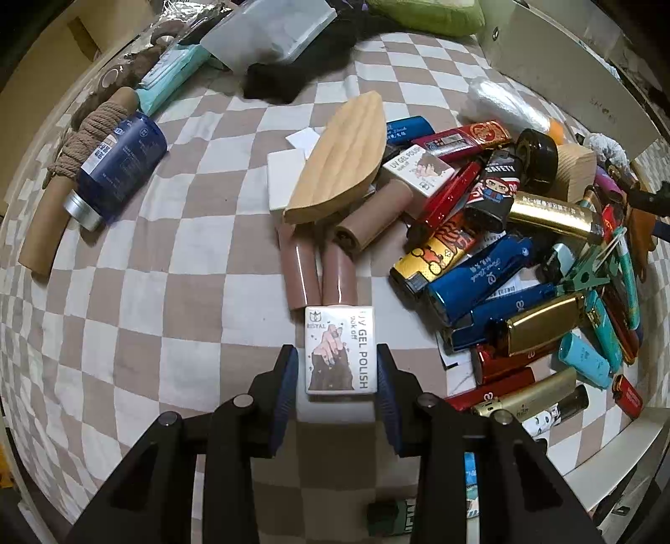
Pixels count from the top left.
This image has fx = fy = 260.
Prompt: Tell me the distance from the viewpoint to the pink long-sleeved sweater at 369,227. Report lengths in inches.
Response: I don't see the pink long-sleeved sweater anywhere in the frame.

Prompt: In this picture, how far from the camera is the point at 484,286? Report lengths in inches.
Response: 4.3 inches.

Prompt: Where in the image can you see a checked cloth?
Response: 147,314

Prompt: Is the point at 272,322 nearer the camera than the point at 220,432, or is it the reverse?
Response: The point at 220,432.

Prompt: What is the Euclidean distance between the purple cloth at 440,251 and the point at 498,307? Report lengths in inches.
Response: I can't tell, because I don't see any purple cloth.

